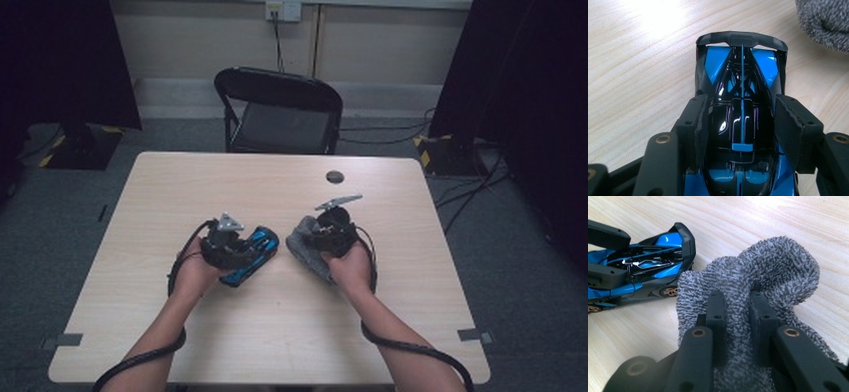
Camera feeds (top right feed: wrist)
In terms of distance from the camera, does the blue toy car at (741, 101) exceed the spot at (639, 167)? Yep.
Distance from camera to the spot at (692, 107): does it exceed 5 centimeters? Yep.
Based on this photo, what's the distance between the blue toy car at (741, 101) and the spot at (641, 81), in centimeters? 9.9 centimeters.
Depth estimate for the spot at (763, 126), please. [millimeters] 91 millimeters.
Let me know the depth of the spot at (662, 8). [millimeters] 195 millimeters.
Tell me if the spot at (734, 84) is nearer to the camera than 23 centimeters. Yep.
